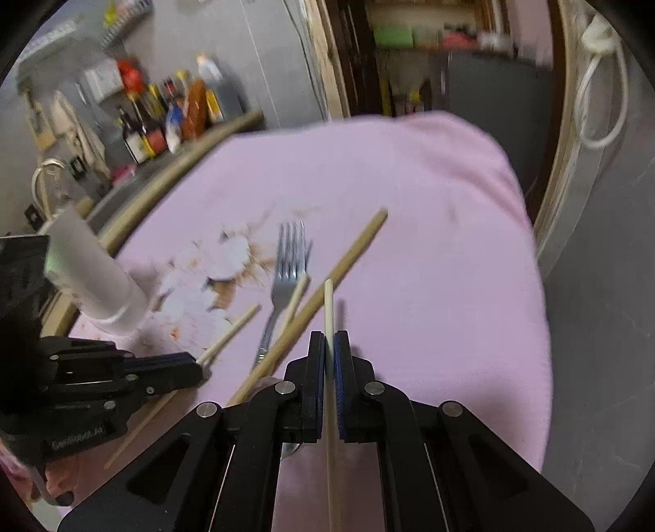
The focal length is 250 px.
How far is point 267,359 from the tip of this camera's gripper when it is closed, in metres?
0.040

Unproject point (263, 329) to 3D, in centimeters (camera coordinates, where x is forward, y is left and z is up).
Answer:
(16.3, 4.1, -3.8)

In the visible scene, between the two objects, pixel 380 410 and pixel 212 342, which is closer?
pixel 380 410

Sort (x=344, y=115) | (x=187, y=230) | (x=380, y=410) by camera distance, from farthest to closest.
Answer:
(x=344, y=115), (x=187, y=230), (x=380, y=410)

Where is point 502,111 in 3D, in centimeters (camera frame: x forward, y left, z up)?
(64.5, -69.8, 63.3)

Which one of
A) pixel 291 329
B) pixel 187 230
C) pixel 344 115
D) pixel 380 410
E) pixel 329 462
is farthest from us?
pixel 344 115

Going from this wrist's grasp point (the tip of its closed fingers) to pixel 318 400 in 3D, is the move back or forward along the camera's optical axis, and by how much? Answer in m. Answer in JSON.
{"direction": "back", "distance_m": 0.053}

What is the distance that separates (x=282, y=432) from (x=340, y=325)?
91 mm

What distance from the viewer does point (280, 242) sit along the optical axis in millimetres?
213

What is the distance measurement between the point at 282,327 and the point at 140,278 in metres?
0.202

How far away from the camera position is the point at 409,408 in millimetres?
68

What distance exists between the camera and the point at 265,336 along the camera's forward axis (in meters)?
0.159

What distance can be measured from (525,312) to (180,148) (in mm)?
843

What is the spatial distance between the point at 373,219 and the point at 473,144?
165mm

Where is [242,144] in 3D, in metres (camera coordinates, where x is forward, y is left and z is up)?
(0.396, 0.150, 0.233)

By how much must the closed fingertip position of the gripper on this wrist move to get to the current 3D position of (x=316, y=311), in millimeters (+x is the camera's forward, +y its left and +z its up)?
(32, 7, 12)

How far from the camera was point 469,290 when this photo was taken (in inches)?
5.55

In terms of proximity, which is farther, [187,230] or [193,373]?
[187,230]

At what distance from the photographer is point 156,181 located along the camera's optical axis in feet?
1.471

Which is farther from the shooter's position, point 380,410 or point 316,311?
point 316,311

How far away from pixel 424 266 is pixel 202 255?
197 millimetres

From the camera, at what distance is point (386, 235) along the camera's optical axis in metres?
0.189

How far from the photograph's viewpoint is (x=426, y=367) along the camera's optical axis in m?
0.121

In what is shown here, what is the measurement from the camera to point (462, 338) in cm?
12.4

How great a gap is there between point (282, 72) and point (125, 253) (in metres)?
0.619

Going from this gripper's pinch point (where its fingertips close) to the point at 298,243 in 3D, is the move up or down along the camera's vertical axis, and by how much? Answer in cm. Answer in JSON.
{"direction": "up", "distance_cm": 6.1}

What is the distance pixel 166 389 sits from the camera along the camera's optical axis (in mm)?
120
